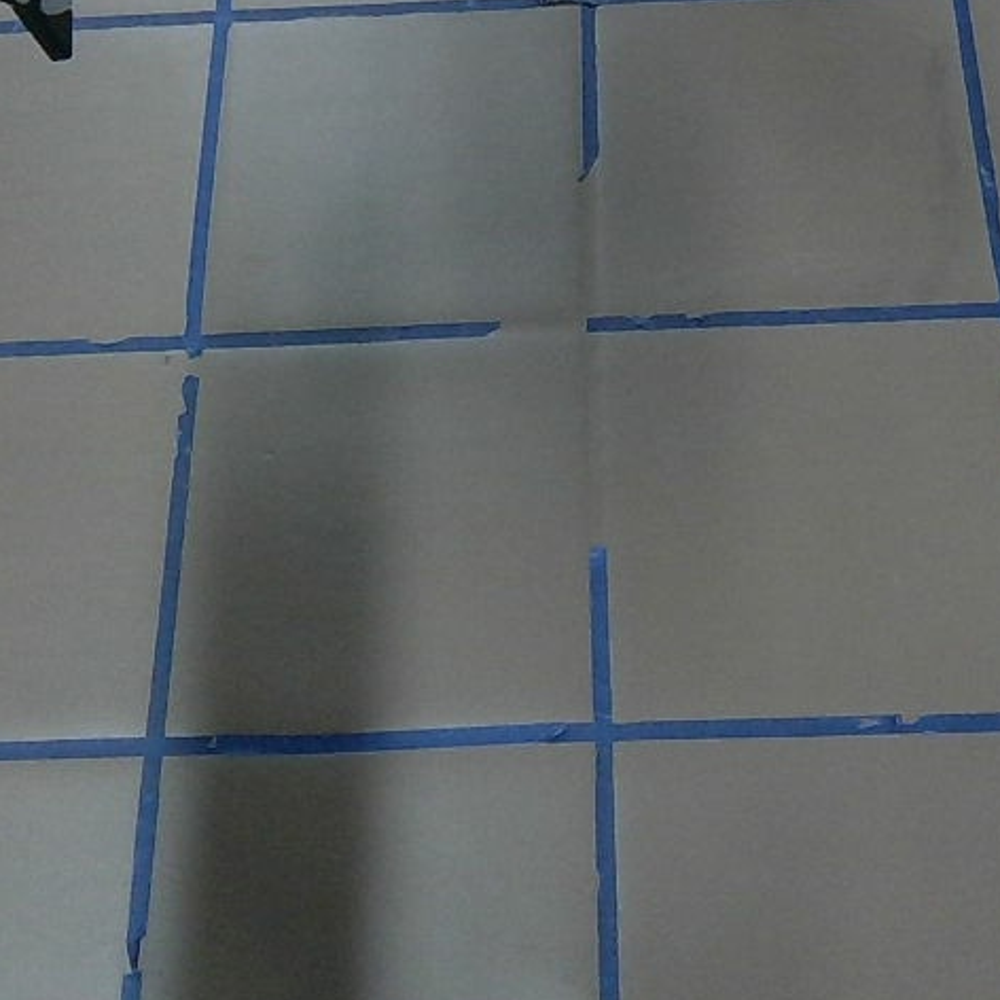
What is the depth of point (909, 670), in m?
0.793
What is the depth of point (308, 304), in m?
0.899
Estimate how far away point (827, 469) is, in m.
0.837
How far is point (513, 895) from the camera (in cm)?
75.3
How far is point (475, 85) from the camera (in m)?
0.957
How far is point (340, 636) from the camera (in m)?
0.815
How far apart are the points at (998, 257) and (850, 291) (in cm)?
9.4
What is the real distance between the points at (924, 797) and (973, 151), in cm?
39.1
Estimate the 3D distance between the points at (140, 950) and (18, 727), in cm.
13.8
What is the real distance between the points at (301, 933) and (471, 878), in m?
0.089
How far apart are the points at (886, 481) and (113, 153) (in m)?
0.526
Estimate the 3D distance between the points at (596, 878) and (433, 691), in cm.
12.9
